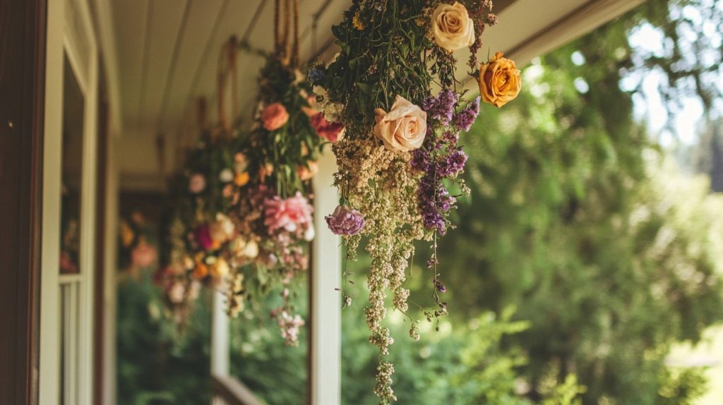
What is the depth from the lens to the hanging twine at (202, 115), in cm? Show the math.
Edges: (201, 96), (202, 134)
True span parallel to the image plane ≈ 20.1 cm
Span in pixels = sqrt((202 - 201)^2 + (134 - 96)^2) = 38 px
Focal length ≈ 610 px
Depth = focal length * true span / span in pixels = 610 * 20.1 / 38 = 322.7 cm
